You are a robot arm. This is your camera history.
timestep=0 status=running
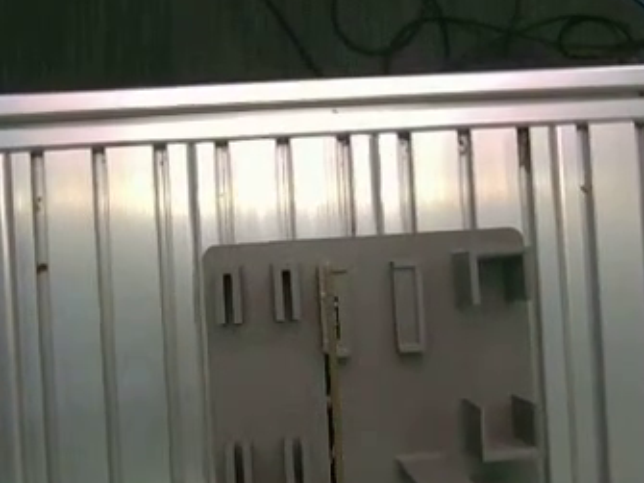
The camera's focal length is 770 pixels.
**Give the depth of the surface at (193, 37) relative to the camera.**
1.35 meters

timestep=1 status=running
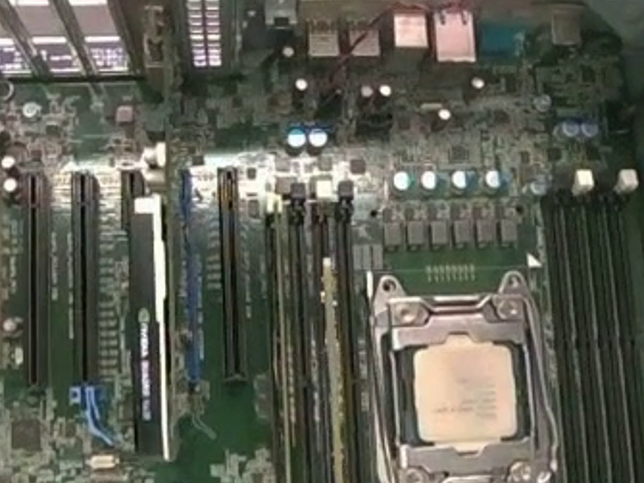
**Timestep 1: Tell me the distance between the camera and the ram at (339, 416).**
0.32 meters

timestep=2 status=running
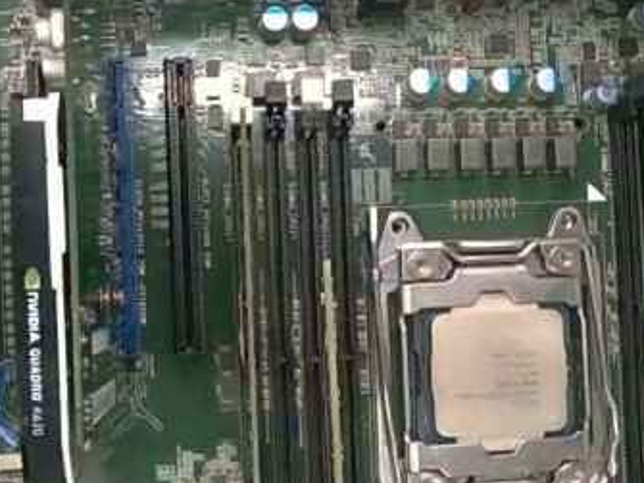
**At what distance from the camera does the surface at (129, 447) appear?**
0.23 meters

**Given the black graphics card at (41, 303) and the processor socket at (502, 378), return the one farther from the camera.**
The processor socket

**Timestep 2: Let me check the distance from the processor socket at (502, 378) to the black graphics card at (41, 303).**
0.14 meters

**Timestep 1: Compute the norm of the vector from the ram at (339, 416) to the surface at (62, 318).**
0.12 meters

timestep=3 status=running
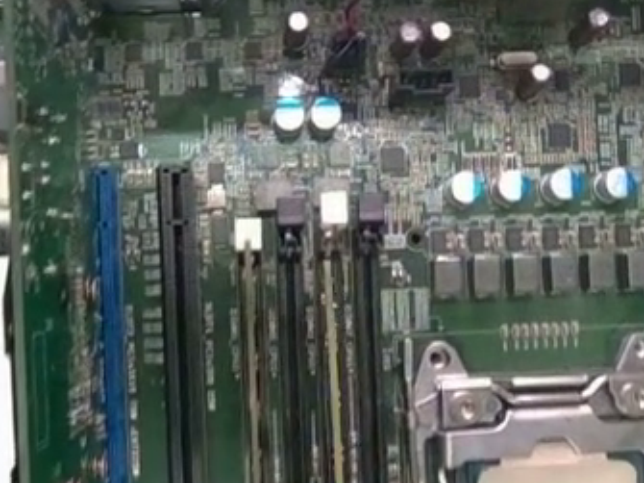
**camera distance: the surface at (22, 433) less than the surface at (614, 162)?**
Yes

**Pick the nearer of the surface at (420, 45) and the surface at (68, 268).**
The surface at (68, 268)

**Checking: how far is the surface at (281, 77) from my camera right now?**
0.21 meters

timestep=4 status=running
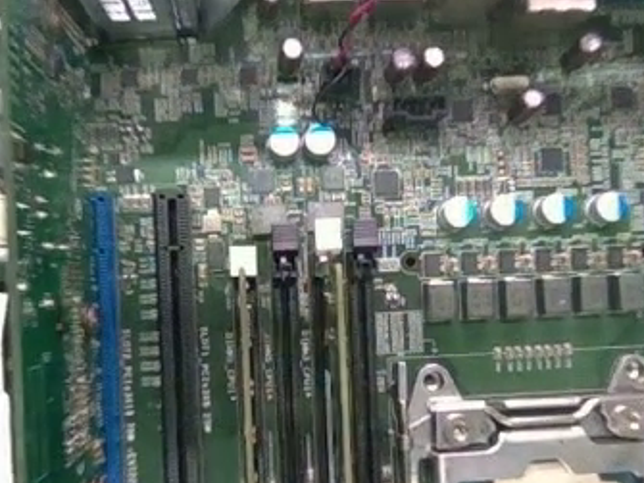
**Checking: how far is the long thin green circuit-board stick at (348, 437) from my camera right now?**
0.20 meters

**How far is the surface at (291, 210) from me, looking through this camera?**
0.21 meters

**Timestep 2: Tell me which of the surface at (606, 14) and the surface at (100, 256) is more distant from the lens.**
The surface at (606, 14)

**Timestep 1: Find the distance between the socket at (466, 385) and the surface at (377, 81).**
0.14 meters

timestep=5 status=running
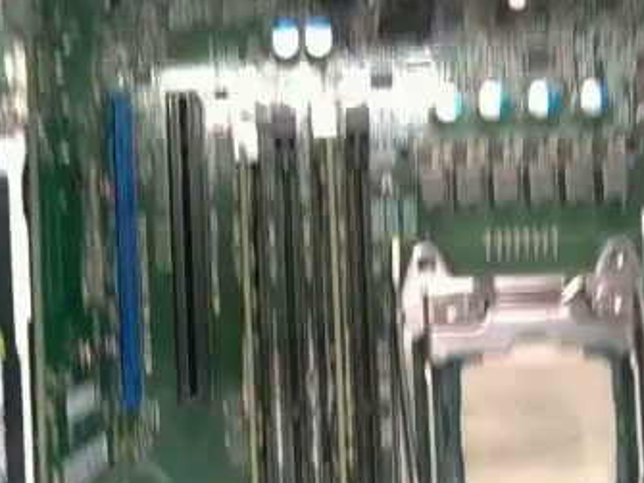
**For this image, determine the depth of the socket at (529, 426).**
0.21 meters

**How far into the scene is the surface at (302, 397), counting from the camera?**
0.22 meters

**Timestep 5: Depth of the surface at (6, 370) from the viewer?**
0.15 meters

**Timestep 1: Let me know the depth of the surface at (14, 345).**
0.31 meters

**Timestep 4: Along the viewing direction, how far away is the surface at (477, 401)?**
0.20 meters

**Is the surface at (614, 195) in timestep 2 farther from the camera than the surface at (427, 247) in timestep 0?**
No

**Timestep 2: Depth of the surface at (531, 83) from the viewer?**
0.25 meters

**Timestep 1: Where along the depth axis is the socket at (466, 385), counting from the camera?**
0.32 meters

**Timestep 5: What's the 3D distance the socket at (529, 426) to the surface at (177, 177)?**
0.12 meters

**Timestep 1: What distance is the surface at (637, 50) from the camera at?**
0.35 meters

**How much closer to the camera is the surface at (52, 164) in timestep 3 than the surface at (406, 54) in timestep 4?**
0.05 meters

